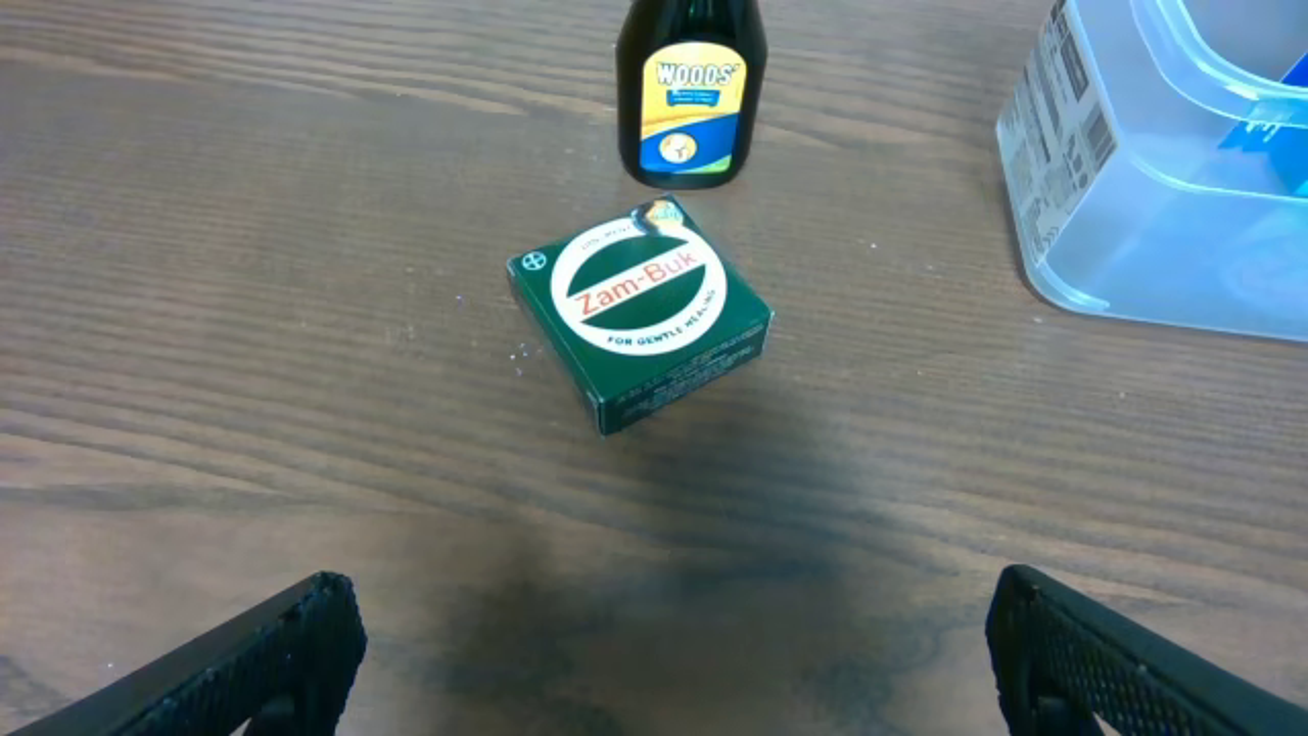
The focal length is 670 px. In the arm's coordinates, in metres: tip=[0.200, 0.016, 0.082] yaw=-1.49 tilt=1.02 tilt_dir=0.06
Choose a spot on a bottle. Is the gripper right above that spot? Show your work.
Bottle: at (691, 43)
Where the gripper would land: (638, 687)
Gap right in the picture: about 0.011 m
Gap up in the picture: about 0.186 m
Picture right, in the arm's axes = (cos(yaw), sin(yaw)) = (cos(-1.49), sin(-1.49)) = (0.081, -0.997)
Picture up, in the arm's axes = (-sin(yaw), cos(yaw)) = (0.997, 0.081)
Move = gap right * picture right + gap up * picture up = 0.011 * (0.081, -0.997) + 0.186 * (0.997, 0.081) = (0.186, 0.004) m
New position = tip + move = (0.200, 0.016) + (0.186, 0.004) = (0.386, 0.020) m
Length of the move = sqrt(0.186^2 + 0.004^2) = 0.186 m
Lined up (within 0.02 m)? 0.186 >= 0.02, so no
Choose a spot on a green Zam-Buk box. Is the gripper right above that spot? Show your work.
Green Zam-Buk box: at (650, 315)
Where the gripper would land: (638, 687)
Gap right in the picture: about 0.000 m
Gap up in the picture: about 0.103 m
Picture right, in the arm's axes = (cos(yaw), sin(yaw)) = (cos(-1.49), sin(-1.49)) = (0.081, -0.997)
Picture up, in the arm's axes = (-sin(yaw), cos(yaw)) = (0.997, 0.081)
Move = gap right * picture right + gap up * picture up = 0.000 * (0.081, -0.997) + 0.103 * (0.997, 0.081) = (0.103, 0.008) m
New position = tip + move = (0.200, 0.016) + (0.103, 0.008) = (0.303, 0.024) m
Length of the move = sqrt(0.103^2 + 0.008^2) = 0.103 m
Lined up (within 0.02 m)? 0.103 >= 0.02, so no
